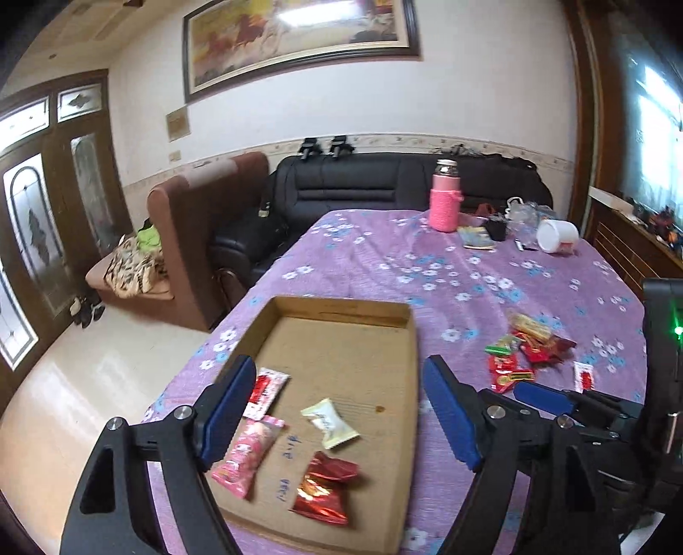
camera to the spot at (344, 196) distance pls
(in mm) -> Around 1546 millimetres.
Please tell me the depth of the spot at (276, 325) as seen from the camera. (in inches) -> 15.1 inches from the camera.
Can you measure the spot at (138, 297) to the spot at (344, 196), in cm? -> About 164.8 centimetres apart.
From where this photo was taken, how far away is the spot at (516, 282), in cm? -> Somewhere near 43.0 centimetres.
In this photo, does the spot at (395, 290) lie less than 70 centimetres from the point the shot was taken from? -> Yep
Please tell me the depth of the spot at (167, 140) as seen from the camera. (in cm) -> 183.7 centimetres, roughly.
